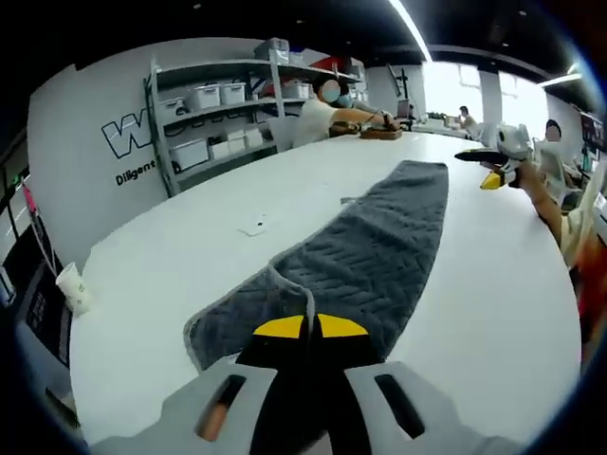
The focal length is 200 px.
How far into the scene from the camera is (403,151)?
79.7cm

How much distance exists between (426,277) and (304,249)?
0.520 feet

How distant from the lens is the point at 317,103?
1330 mm

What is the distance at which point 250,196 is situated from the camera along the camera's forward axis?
0.52 m

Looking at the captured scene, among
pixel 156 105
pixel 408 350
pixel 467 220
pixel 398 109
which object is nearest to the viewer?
pixel 408 350

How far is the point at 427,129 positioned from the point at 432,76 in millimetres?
3140

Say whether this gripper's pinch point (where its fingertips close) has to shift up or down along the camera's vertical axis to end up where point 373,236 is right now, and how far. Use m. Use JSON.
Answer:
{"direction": "up", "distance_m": 0.038}

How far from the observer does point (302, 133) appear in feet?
4.71

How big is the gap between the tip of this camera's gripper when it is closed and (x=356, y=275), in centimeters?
10.1

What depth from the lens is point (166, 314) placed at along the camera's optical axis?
0.20m

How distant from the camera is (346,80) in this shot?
11.164 ft

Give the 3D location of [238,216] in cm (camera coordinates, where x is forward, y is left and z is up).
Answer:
(41.7, 14.9, 2.4)

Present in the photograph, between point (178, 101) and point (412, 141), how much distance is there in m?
2.08

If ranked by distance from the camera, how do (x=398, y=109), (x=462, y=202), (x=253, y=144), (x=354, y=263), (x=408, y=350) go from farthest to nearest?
(x=253, y=144)
(x=398, y=109)
(x=462, y=202)
(x=354, y=263)
(x=408, y=350)

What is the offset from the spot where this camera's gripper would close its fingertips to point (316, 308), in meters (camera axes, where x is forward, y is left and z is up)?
(0.056, -0.011, -0.027)

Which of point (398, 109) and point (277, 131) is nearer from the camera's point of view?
point (277, 131)

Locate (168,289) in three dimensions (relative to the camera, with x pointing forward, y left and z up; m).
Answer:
(0.238, 0.208, -0.093)

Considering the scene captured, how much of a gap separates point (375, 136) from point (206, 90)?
161.7 cm

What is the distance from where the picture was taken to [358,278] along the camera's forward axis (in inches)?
8.10

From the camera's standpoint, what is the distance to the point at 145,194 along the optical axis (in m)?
1.74

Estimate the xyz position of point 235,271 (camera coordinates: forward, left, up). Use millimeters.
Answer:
(261, 99, -61)

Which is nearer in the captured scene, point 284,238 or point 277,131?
point 284,238

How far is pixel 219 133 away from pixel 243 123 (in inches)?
16.44

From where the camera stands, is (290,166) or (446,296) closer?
(446,296)

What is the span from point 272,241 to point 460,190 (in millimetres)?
452

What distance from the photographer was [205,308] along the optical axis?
0.20 metres

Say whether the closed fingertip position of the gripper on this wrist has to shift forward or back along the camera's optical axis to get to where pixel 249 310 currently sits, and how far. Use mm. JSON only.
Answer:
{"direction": "forward", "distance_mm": 63}
